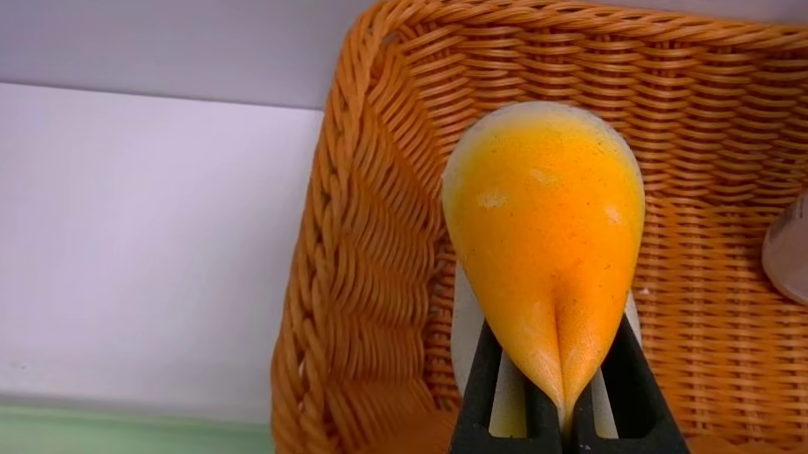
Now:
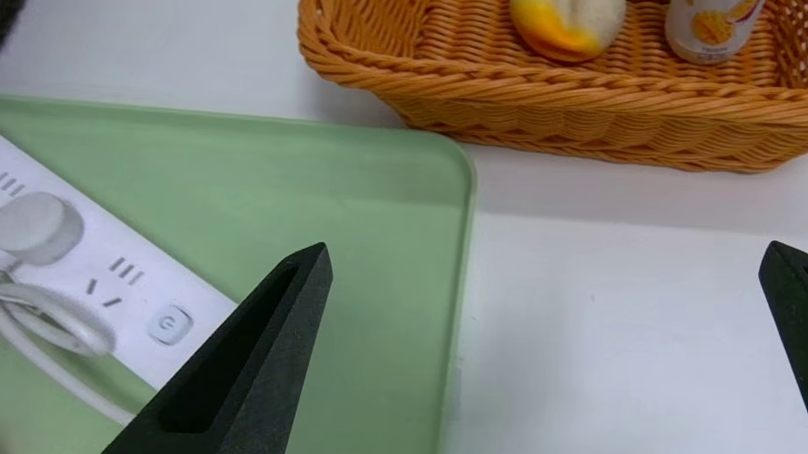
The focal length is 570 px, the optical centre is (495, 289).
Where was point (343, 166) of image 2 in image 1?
out of view
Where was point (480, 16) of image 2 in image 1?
hidden
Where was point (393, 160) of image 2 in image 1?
out of view
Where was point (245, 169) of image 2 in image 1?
out of view
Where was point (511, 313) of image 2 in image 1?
out of view
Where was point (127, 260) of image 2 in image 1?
out of view
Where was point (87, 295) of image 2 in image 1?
out of view
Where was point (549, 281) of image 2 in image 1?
out of view
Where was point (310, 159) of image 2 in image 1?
out of view
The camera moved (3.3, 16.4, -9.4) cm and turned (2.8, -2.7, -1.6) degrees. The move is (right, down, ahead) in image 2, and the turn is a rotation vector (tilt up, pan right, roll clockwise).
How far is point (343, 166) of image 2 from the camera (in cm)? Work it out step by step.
Same point in image 1: out of view, so can't triangulate
Depth: about 32.5 cm
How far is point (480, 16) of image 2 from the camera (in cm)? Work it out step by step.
Same point in image 1: hidden, so can't triangulate
Depth: about 36.7 cm
